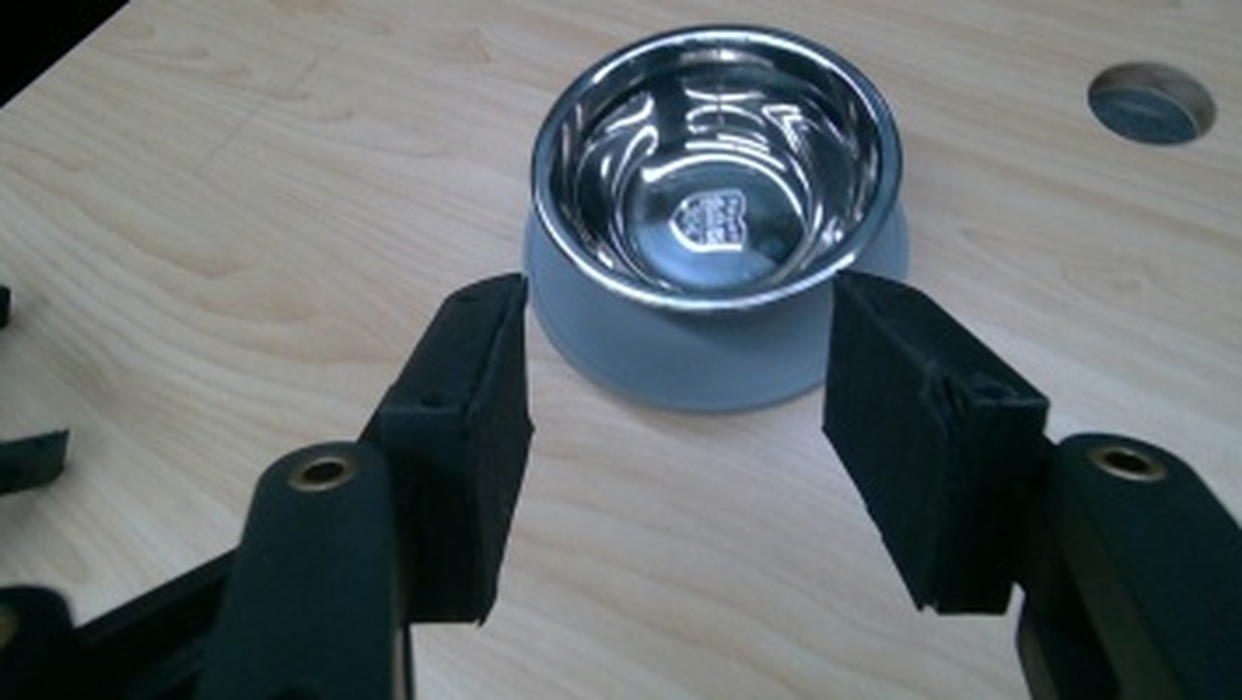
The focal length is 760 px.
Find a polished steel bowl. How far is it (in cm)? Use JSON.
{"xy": [718, 155], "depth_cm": 33.0}
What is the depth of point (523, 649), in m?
0.254
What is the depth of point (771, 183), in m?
0.322
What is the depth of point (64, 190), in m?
0.396
